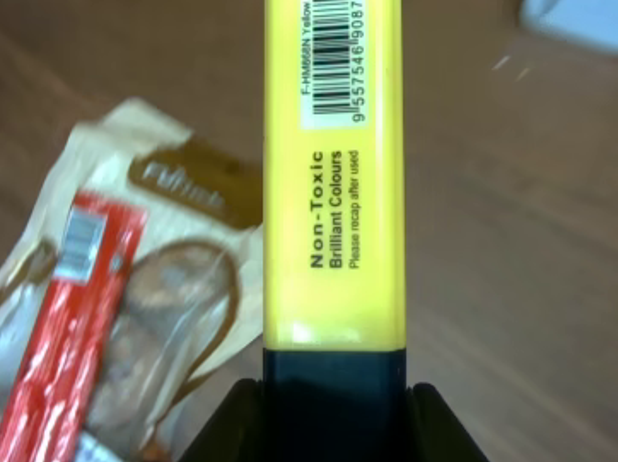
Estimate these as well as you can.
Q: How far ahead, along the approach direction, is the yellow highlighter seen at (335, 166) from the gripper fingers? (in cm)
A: 1.1 centimetres
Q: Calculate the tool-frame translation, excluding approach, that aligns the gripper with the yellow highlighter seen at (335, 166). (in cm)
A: 0.1 centimetres to the left, 4.1 centimetres up
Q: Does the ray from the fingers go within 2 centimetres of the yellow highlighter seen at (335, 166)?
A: no
